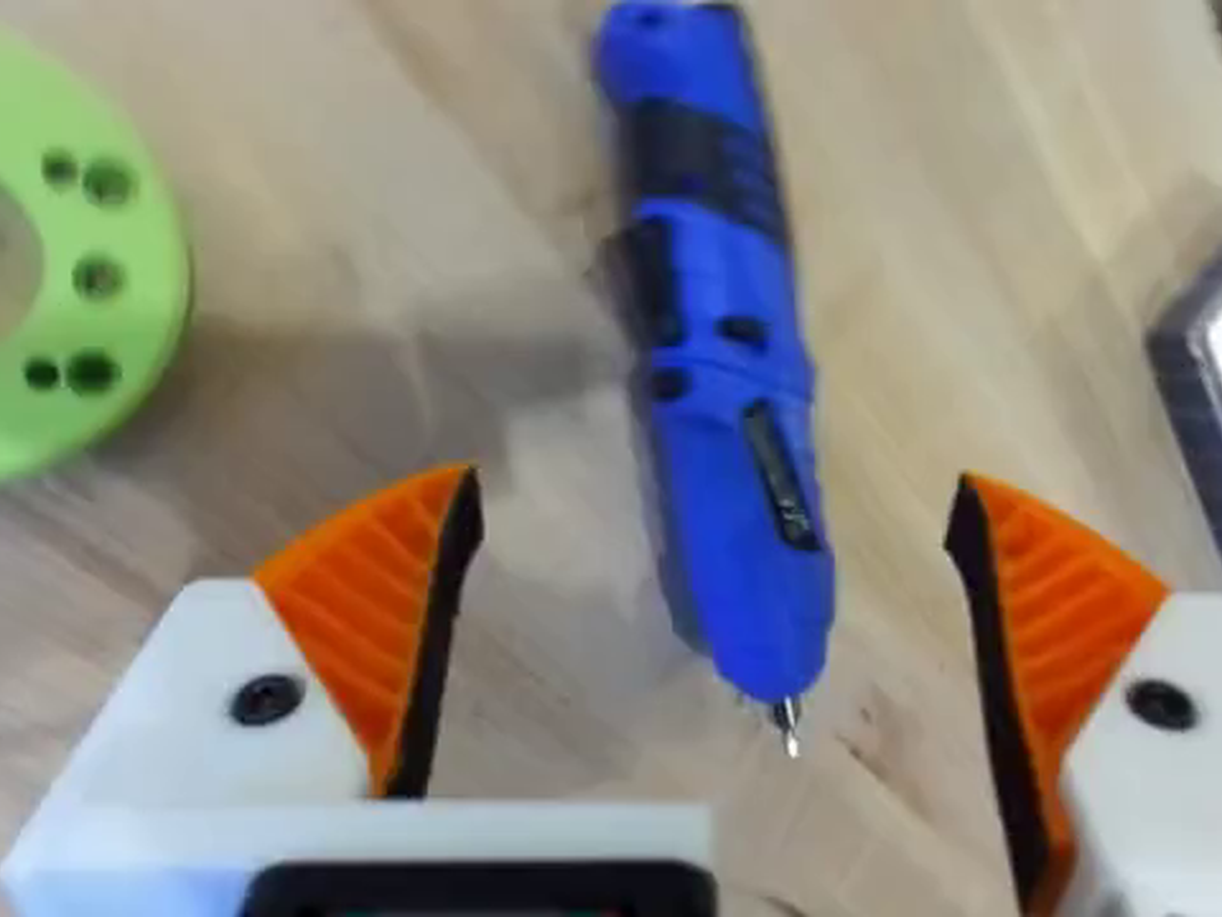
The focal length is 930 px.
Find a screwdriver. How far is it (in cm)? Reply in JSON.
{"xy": [706, 227], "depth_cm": 25.2}
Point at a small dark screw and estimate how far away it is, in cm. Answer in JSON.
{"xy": [266, 701], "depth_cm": 16.7}
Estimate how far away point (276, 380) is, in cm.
23.0
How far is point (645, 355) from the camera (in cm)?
28.7
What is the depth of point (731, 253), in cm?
25.4
